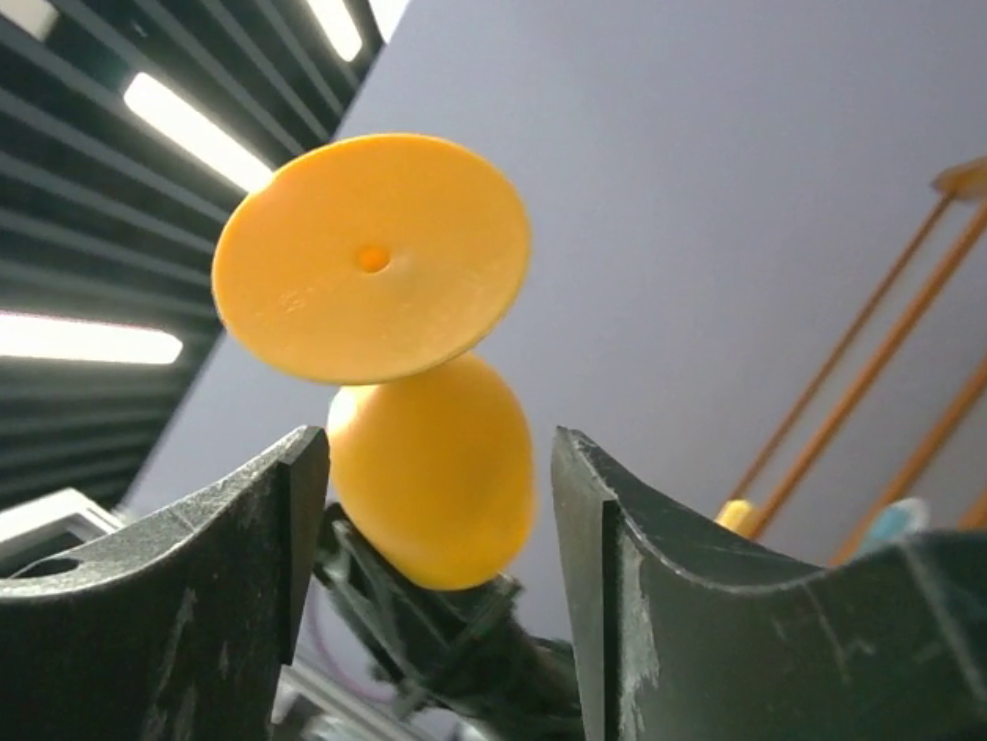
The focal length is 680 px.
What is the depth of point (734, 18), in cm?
72.8
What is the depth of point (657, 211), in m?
0.75
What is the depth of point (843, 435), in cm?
73.2
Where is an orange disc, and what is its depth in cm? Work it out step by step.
Position in the image: (373, 252)
Edge pixels: (214, 298), (526, 220)
Apparent span = √((526 - 214)² + (298 - 220)²) = 322 px
Physical span ≈ 7.4 cm
Distance = focal length · physical span / apparent span = 680 · 7.4 / 322 = 15.6 cm
